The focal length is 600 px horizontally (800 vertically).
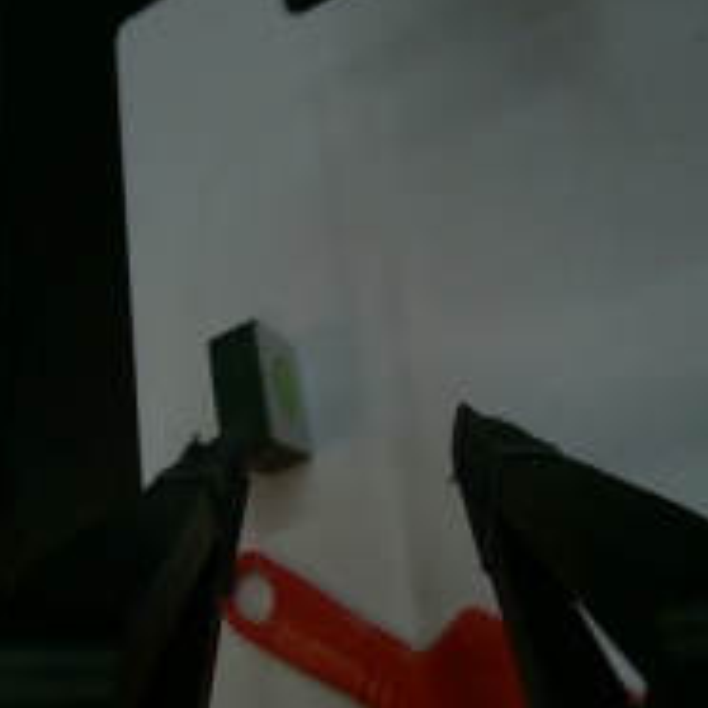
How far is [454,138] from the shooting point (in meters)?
0.230

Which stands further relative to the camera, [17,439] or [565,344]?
[17,439]

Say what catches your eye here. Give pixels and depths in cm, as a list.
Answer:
- red knife [363, 656]: 20.5 cm

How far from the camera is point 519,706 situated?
18.9 cm

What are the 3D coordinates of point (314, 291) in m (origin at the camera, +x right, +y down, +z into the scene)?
(-0.016, -0.018, 0.236)

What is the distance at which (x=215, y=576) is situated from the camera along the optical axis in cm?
11.8

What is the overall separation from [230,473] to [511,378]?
0.115 meters

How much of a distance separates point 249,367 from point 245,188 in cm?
7.6

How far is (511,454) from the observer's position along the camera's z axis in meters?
0.116

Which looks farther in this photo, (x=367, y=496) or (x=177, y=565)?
(x=367, y=496)

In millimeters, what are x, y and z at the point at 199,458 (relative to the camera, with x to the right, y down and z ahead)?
(-32, 16, 120)

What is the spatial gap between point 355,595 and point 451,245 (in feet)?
0.332

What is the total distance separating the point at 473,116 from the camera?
22.9 centimetres

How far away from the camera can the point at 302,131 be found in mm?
251

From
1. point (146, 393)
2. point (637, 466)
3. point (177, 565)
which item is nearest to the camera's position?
point (177, 565)

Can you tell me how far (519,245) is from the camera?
0.215 meters

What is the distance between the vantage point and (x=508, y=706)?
0.190 m
